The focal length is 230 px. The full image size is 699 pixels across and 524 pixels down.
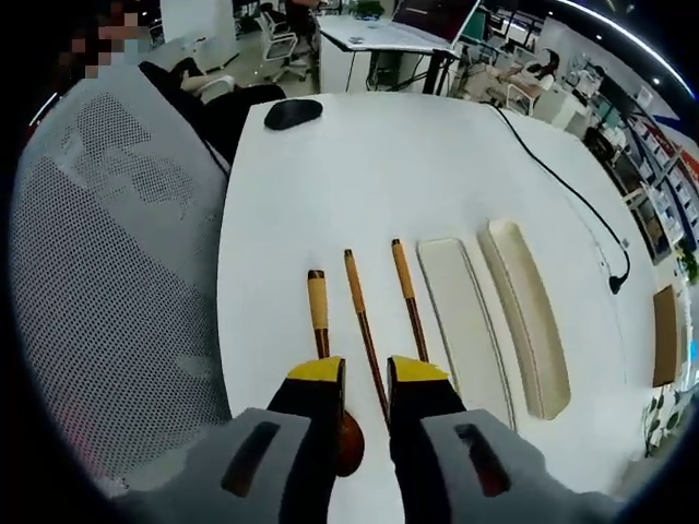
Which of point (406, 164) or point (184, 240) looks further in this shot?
point (406, 164)

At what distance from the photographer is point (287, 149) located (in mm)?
297

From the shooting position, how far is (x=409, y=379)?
8.4cm

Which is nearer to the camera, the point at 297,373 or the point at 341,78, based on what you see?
the point at 297,373

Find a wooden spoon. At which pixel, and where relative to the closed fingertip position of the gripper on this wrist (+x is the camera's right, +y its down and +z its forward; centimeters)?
(318, 328), offset (-4.8, 0.6, 5.8)

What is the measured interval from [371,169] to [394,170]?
0.030 metres

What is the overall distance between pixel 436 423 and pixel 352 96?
501 mm

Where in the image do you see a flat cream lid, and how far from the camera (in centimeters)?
(464, 328), 19.7 centimeters

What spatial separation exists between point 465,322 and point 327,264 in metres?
0.145

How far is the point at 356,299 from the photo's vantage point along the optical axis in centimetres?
20.4

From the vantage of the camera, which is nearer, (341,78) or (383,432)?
(383,432)

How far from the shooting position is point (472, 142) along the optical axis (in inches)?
13.53

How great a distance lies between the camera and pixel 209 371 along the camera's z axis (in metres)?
0.171

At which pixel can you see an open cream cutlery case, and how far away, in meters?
[530,317], 0.192 meters

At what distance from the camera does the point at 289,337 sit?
184 millimetres

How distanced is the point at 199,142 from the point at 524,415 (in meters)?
0.503

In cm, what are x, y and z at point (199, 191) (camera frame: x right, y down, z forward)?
(-19.9, -7.8, 22.6)

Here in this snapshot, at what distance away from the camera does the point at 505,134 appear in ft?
1.261

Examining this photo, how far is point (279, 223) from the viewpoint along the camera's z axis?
23.7 cm

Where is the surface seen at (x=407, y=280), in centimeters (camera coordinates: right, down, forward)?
(4.4, 2.3, 21.4)
